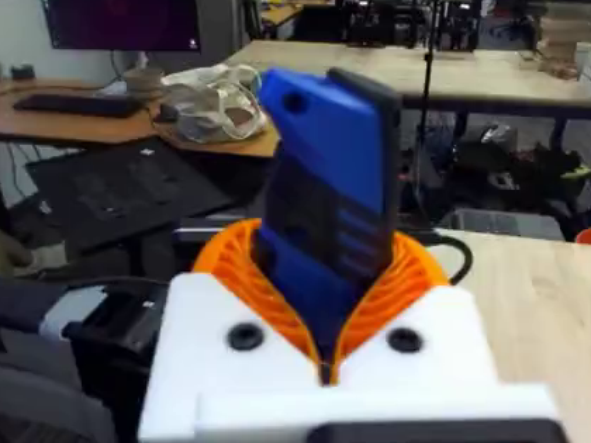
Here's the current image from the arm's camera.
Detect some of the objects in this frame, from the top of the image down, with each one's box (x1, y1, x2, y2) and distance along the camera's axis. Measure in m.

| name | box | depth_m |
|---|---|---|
| black keyboard | [14, 94, 145, 118] | 1.624 |
| laptop | [439, 208, 566, 242] | 1.131 |

